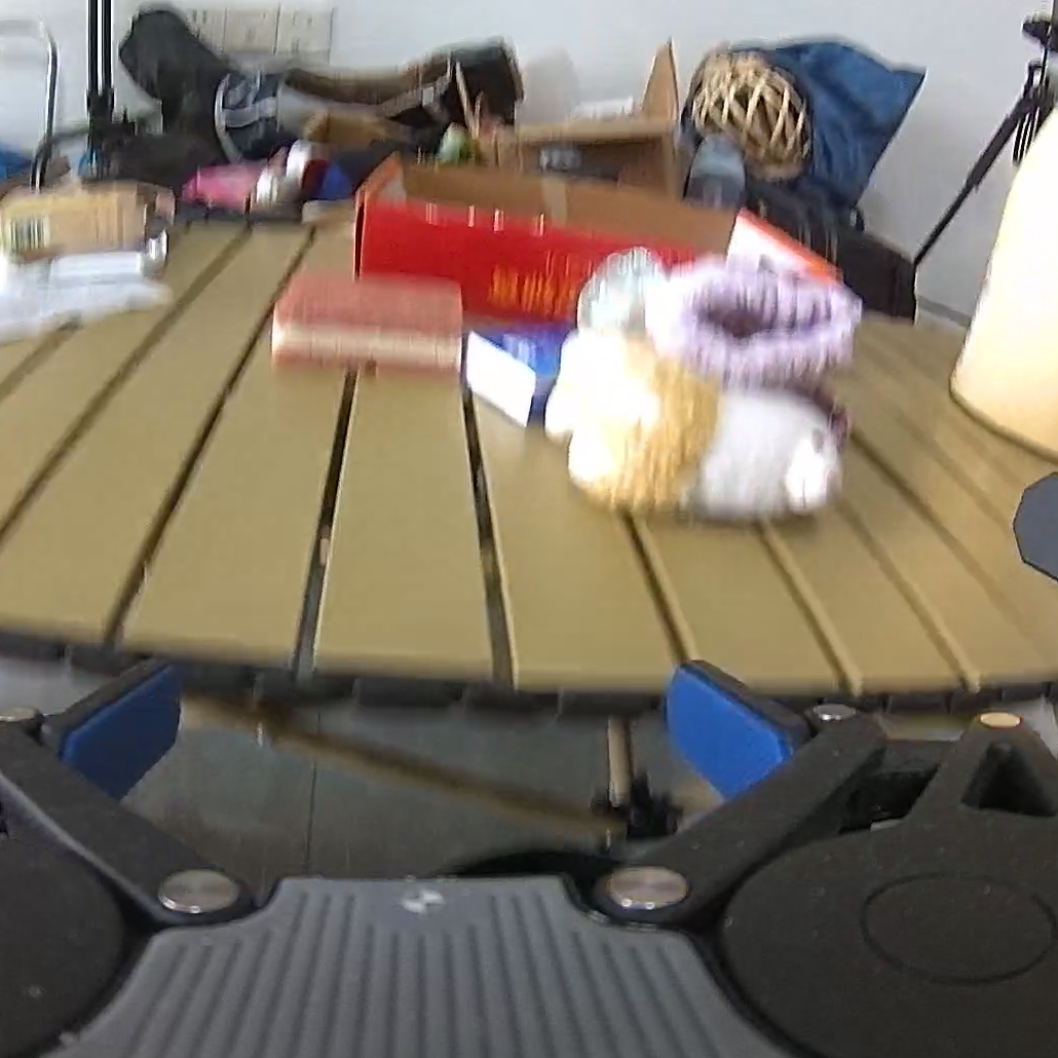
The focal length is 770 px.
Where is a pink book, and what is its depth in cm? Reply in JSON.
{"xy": [372, 324], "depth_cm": 39.3}
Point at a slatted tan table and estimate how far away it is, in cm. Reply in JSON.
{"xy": [228, 514], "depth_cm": 28.3}
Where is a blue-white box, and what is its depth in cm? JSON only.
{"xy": [516, 370], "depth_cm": 36.7}
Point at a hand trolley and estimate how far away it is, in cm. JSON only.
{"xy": [102, 0], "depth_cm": 81.8}
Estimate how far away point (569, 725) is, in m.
0.22
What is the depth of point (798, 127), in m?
0.97
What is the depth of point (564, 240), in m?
0.47
